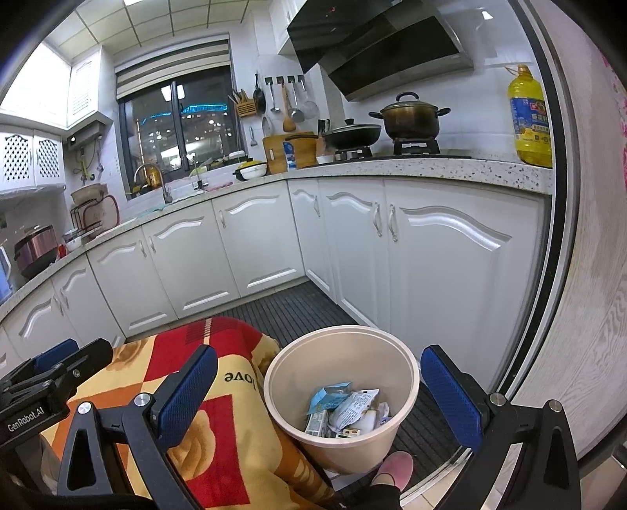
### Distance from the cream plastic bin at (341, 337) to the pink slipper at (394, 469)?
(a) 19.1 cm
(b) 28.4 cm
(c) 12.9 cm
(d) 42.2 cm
d

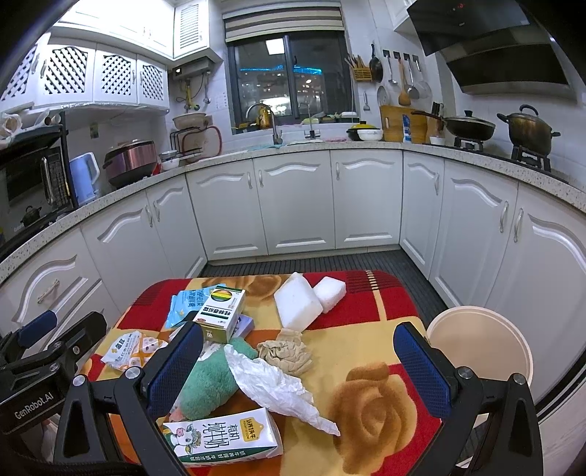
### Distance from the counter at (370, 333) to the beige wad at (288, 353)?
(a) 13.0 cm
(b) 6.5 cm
a

